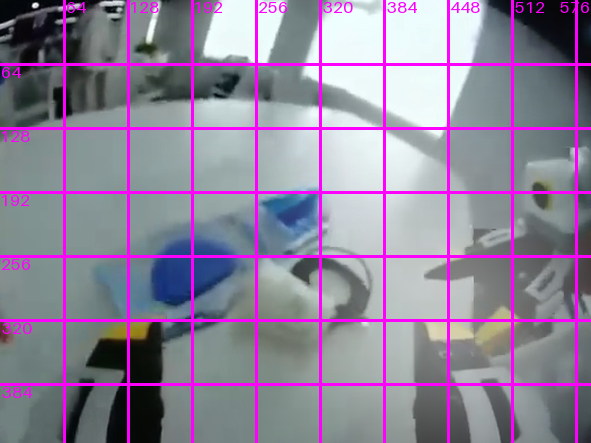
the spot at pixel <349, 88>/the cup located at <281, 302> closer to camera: the cup located at <281, 302>
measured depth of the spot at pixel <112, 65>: 157 cm
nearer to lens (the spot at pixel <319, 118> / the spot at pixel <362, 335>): the spot at pixel <362, 335>
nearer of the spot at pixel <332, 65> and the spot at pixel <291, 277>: the spot at pixel <291, 277>
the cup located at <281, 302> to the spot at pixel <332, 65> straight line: 273 cm
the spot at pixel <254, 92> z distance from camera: 196 cm
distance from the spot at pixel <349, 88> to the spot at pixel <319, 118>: 139 cm
